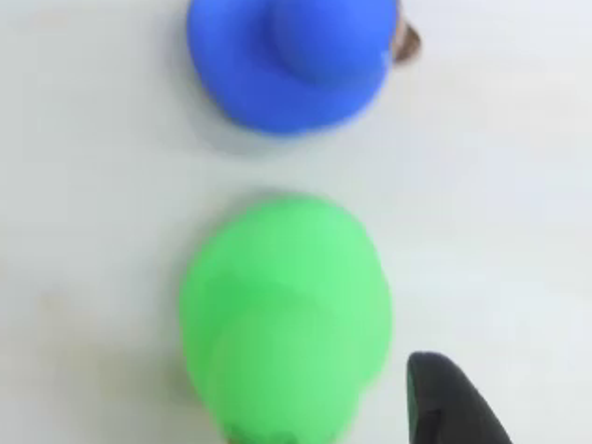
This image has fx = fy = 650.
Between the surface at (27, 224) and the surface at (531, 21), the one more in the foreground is the surface at (27, 224).
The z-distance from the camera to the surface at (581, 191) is 20 centimeters.
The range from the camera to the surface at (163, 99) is 18 centimeters.
